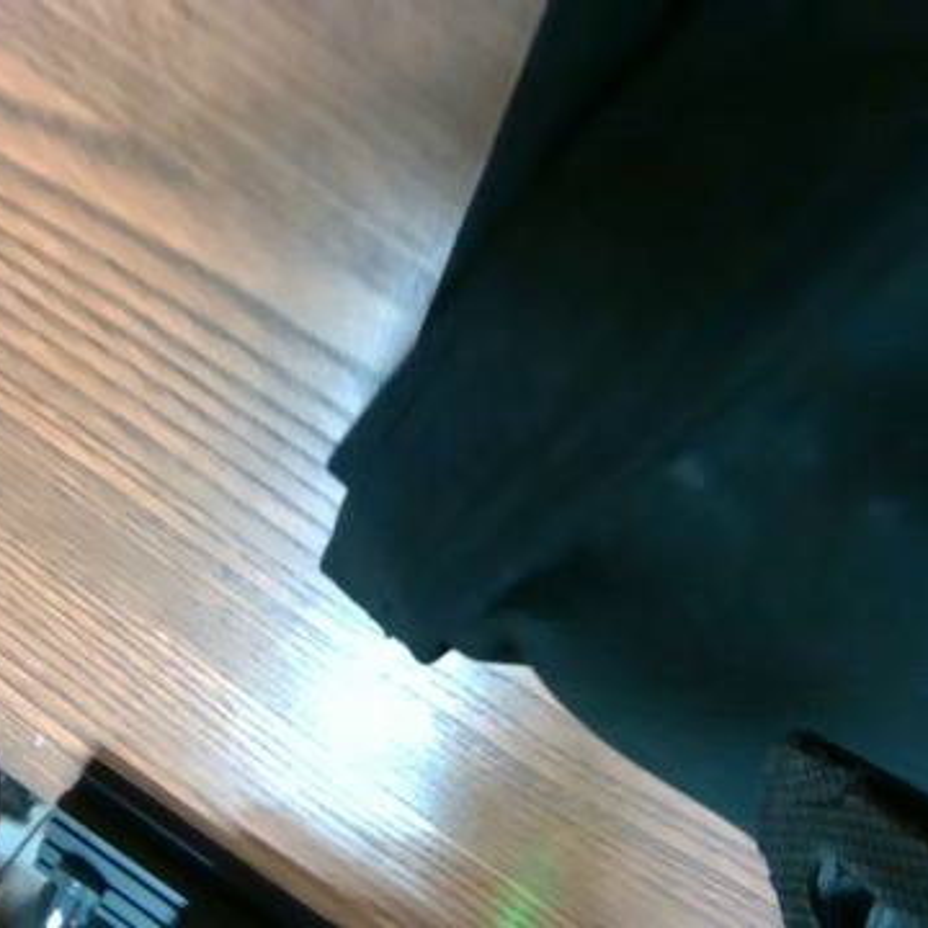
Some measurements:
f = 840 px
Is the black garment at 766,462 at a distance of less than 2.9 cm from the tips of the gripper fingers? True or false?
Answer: false
